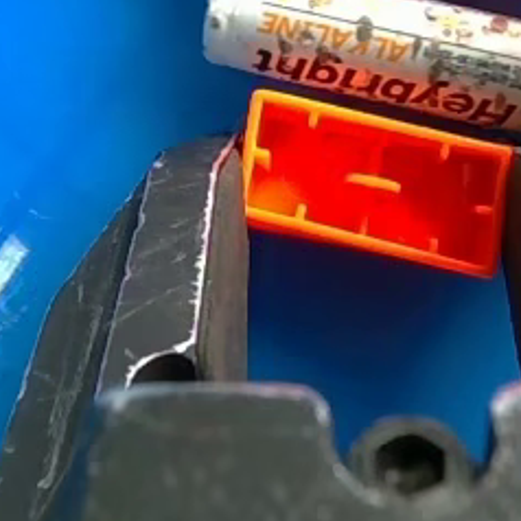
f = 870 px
Input: What would a ruler say the small orange block at <333, 174> is, lengthwise (centimeters)? Return JSON.
Output: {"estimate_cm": 2.9}
Input: How far is the small orange block at <333, 174> located from the battery at <285, 25> (centimeters)? Return JSON.
Output: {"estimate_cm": 1.9}
Input: At what distance from the camera does the small orange block at <333, 174> appear (centimeters)? Return JSON.
Output: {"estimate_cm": 9.6}
Input: width of the small orange block at <333, 174> (centimeters)? Return JSON.
Output: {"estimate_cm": 1.4}
